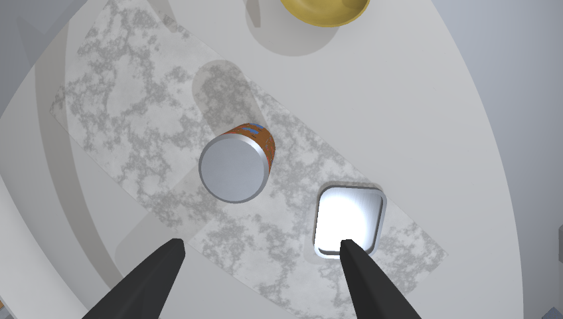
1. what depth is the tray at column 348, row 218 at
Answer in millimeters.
379 millimeters.
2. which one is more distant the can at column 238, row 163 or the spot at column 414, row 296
The spot at column 414, row 296.
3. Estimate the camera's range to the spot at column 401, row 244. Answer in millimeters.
389 millimeters.
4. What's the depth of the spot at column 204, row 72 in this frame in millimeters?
345 millimeters.
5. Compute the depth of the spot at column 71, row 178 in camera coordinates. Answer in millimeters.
386 millimeters.
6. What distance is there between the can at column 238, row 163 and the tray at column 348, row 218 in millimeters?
206 millimeters.
